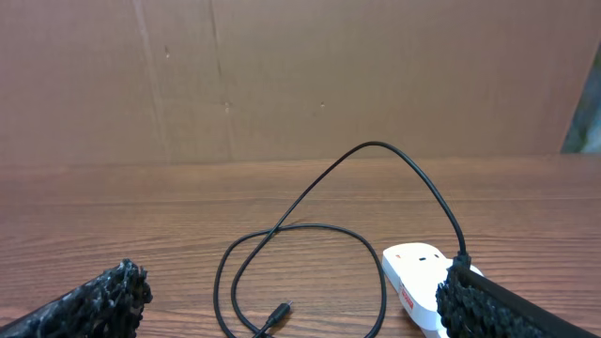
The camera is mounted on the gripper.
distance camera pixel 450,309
around 9.1 centimeters
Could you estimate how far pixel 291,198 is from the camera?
around 49.7 centimeters
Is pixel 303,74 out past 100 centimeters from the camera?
no
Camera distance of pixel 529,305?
around 6.8 centimeters
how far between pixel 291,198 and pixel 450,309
around 41.0 centimeters
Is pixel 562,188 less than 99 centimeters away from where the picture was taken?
yes
